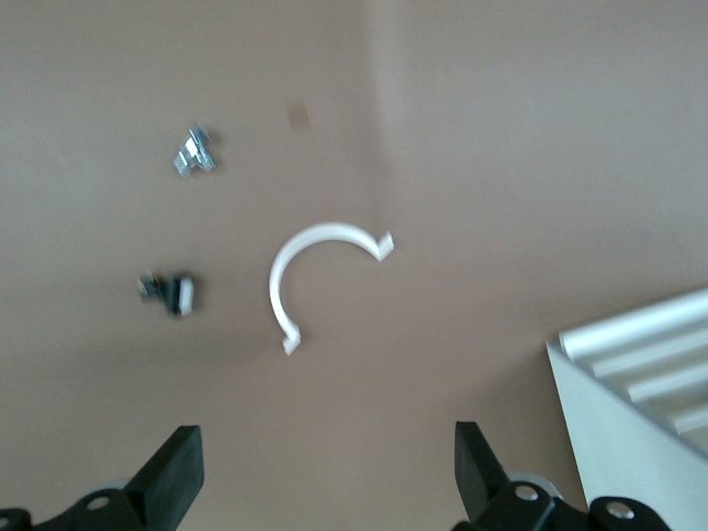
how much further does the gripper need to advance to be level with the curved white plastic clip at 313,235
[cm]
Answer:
39.8
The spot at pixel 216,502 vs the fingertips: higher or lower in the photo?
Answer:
lower
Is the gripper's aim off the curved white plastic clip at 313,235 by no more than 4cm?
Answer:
no
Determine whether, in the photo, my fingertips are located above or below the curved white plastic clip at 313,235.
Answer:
below
